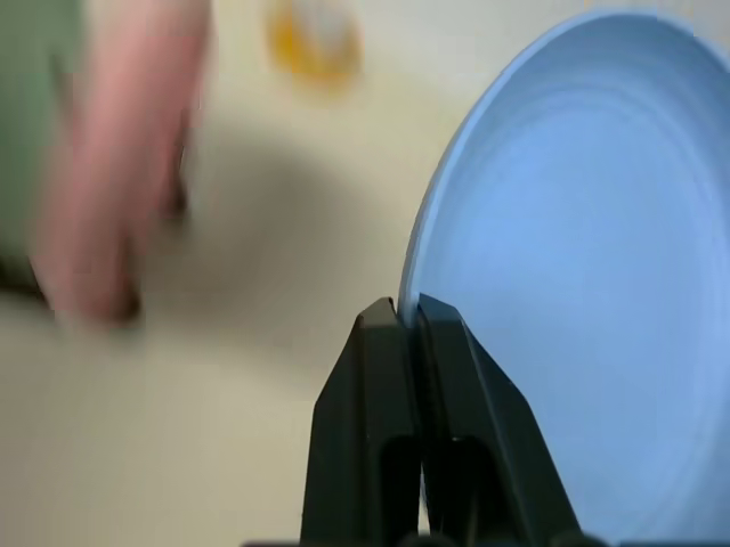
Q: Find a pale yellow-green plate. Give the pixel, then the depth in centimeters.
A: There isn't a pale yellow-green plate in this view.
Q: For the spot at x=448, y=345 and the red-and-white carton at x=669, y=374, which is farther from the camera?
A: No red-and-white carton in view, so I can't say.
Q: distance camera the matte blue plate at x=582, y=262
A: Roughly 14.0 centimetres from the viewpoint.
